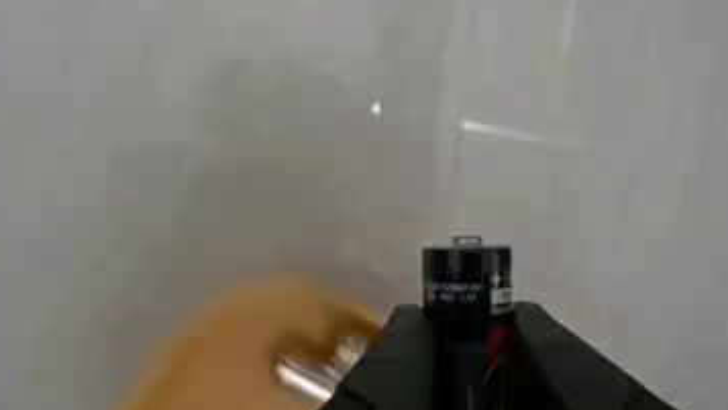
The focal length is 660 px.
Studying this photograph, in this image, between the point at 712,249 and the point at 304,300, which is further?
the point at 712,249

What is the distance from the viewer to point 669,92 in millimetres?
222

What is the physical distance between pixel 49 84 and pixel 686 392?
0.784 feet

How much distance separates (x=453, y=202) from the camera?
215 mm

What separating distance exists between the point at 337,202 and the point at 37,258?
8.9 centimetres

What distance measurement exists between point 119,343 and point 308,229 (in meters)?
0.067

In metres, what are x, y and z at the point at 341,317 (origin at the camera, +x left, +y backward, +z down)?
(0.007, -0.213, 0.036)

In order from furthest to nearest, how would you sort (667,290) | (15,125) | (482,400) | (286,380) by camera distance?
1. (667,290)
2. (286,380)
3. (15,125)
4. (482,400)

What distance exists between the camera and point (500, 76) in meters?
0.212

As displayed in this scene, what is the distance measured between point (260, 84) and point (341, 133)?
0.093 ft

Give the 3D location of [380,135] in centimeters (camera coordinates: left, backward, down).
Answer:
(-0.5, -20.8, -2.2)

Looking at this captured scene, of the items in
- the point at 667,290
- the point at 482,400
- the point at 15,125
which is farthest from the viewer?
the point at 667,290

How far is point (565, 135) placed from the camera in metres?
0.218

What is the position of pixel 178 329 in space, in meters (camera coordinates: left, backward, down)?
(0.057, -0.206, 0.038)

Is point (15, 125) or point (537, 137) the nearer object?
point (15, 125)

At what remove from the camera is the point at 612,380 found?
0.074 metres

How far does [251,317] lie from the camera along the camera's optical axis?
0.685 feet

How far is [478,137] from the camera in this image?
21.3cm

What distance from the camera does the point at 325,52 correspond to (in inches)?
7.94

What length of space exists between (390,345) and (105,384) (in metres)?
0.148

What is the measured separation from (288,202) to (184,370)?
6.1 centimetres

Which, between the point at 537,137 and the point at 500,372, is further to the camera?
the point at 537,137

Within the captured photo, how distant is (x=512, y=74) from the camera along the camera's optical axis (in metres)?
0.212
